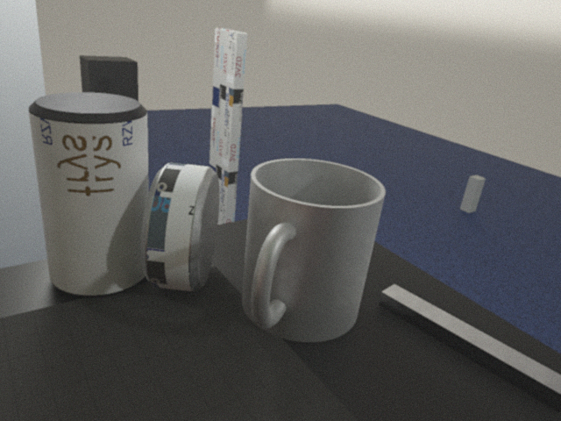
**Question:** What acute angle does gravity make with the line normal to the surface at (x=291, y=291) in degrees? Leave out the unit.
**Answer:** 90

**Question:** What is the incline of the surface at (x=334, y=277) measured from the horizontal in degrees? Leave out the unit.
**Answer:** 89

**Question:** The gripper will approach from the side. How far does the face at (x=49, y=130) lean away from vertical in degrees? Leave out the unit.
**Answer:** 0

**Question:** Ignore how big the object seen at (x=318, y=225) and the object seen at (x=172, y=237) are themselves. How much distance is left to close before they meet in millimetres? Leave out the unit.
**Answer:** 26

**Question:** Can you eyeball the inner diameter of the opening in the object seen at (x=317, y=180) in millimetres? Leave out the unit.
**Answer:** 78

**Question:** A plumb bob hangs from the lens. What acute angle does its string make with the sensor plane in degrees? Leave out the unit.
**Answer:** 24

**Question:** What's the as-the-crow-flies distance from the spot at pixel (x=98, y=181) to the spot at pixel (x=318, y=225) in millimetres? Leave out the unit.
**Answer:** 129

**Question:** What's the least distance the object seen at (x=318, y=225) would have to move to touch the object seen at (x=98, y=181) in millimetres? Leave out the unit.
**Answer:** 68

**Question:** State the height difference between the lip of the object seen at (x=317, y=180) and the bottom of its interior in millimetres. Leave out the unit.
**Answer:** 86

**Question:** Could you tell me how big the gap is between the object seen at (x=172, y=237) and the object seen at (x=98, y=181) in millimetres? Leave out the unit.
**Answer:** 7

